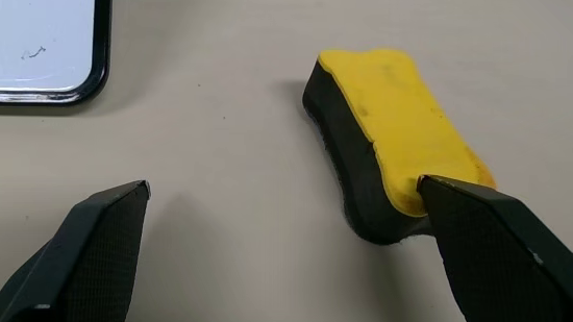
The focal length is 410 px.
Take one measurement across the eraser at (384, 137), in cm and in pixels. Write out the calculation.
Actual span ≈ 3.8 cm
Opposite edges: (336, 171), (436, 101)
Span in the image = √((436 − 336)² + (171 − 101)²) = 122 px
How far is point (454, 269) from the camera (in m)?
0.085
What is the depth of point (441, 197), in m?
0.089
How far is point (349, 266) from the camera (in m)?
0.111
